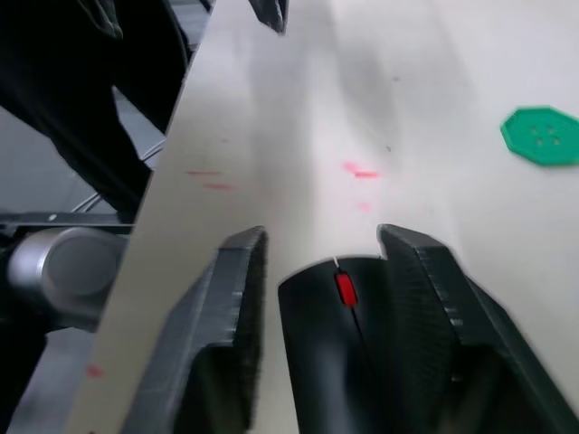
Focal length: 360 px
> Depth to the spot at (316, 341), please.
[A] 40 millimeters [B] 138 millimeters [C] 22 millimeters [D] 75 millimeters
[B] 138 millimeters
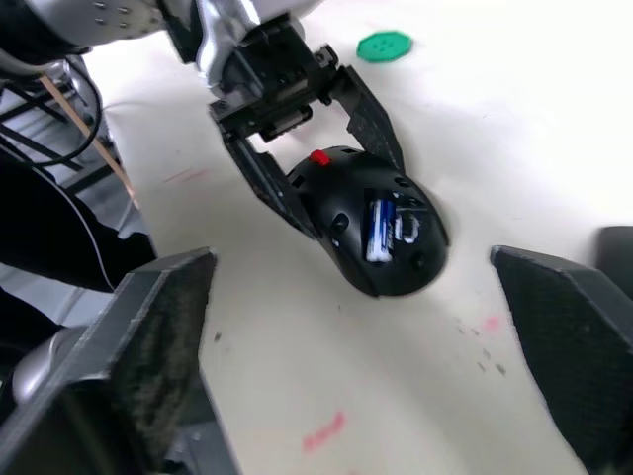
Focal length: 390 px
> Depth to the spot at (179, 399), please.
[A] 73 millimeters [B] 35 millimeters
[A] 73 millimeters
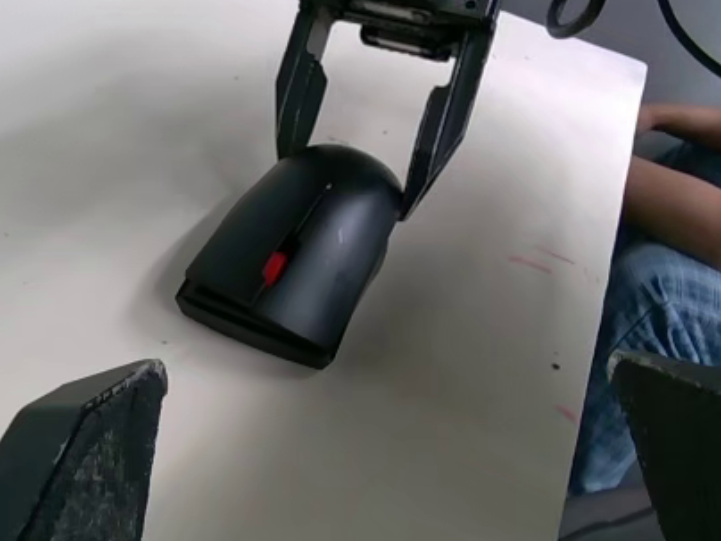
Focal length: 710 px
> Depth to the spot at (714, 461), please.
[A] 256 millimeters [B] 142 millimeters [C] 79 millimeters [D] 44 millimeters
[C] 79 millimeters
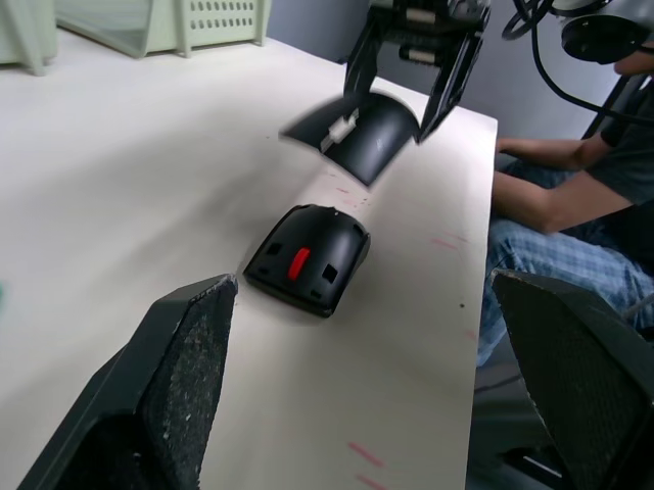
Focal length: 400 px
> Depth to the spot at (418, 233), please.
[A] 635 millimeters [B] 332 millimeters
[B] 332 millimeters
